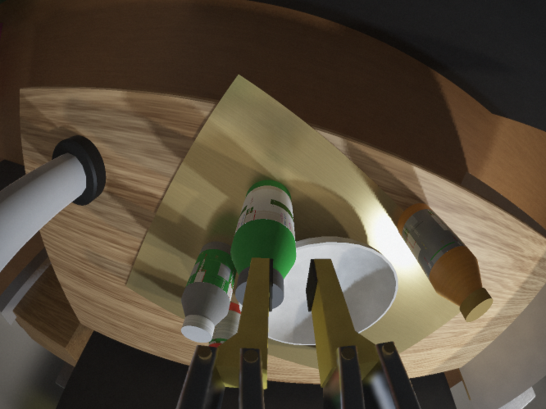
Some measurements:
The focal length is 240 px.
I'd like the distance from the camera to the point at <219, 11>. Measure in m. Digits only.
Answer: 0.622
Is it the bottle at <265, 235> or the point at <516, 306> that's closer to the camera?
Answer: bottle at <265, 235>
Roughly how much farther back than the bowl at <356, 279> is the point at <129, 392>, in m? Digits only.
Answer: 0.117
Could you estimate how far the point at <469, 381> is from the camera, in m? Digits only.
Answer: 0.492
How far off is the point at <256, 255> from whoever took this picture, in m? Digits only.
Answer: 0.149
